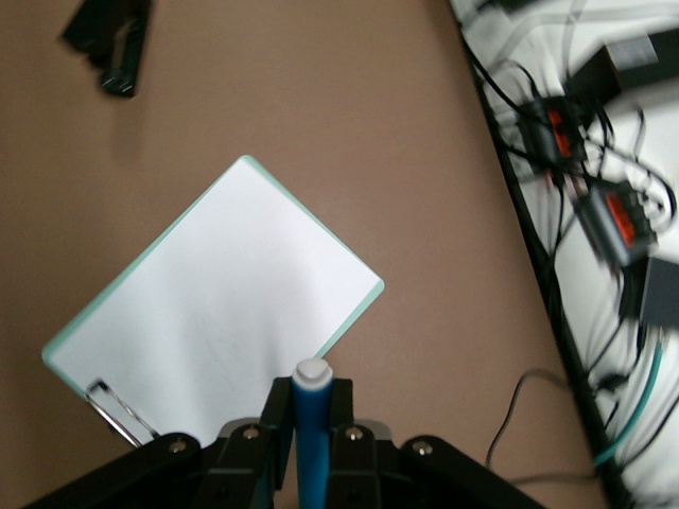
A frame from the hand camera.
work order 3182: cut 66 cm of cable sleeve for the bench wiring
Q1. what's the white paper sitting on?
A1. a clipboard with green edges

Q2. Which lies at a shorter distance from the camera: the surface at 574,235 or the blue marker at 312,424?
A2. blue marker at 312,424

Q3. How far do you reckon the surface at 536,338 is from the blue marker at 312,424 in centimeters?
A3. 39.5

Q4. Looking at this photo, what's the depth of the surface at 503,231 in centimeters?
A4. 48.7

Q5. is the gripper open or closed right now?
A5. it's closed around the blue thing it's holding.

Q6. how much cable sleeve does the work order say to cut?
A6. 66 cm

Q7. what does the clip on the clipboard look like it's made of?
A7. it looks like shiny metal.

